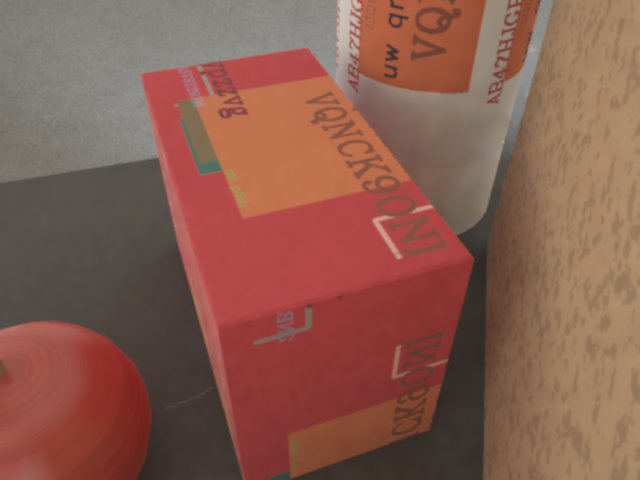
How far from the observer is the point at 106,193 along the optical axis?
28.6 cm

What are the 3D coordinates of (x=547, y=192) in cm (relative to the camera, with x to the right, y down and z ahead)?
(6.0, -1.3, 15.5)

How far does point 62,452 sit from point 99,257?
0.415 ft

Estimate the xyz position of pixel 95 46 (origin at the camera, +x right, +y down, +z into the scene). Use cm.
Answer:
(-94.8, -81.7, 248.4)

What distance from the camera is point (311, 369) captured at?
147 mm

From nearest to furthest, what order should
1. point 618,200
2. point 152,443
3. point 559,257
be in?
1. point 618,200
2. point 559,257
3. point 152,443

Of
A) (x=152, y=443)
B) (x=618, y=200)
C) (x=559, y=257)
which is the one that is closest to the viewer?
(x=618, y=200)

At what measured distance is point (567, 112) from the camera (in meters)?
0.146

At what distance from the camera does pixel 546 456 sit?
0.119m

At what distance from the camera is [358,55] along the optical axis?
0.219 meters

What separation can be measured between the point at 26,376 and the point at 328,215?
0.085m

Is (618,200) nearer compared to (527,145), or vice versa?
(618,200)

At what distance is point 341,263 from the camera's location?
5.43 inches

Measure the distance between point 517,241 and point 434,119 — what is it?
5.9cm

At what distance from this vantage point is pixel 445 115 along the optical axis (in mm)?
219

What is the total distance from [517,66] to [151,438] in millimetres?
185

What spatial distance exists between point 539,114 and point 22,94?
93.57 inches

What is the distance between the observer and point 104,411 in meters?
0.149

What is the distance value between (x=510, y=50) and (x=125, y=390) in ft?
0.556

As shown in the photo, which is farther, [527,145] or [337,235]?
[527,145]

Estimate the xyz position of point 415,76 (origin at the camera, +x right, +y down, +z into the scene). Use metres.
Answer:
(0.034, -0.058, 0.210)

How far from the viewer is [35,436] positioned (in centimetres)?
13.8
